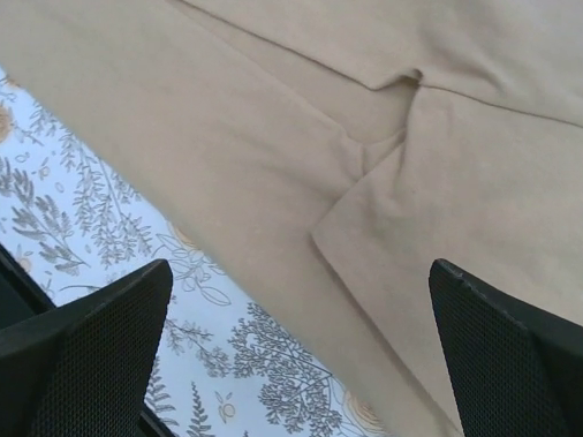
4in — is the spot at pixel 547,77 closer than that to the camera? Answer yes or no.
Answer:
no
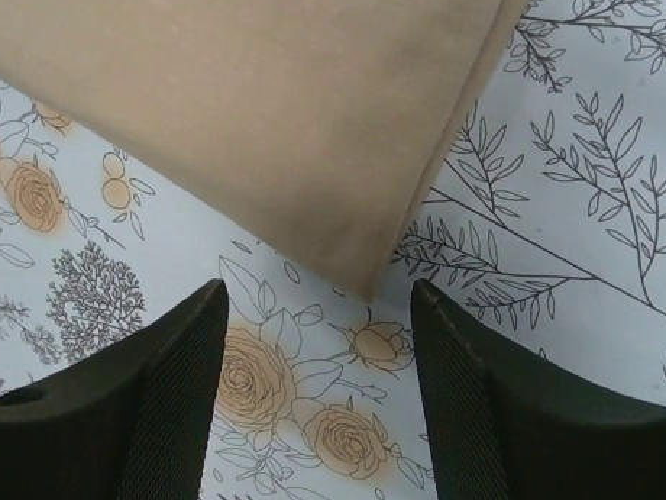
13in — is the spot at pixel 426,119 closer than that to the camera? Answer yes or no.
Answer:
yes
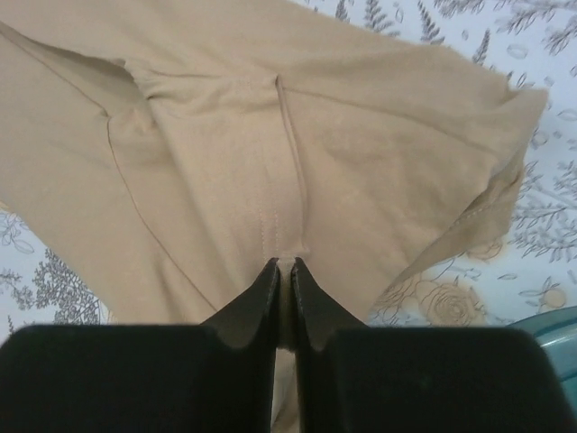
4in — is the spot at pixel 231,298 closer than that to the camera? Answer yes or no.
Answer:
no
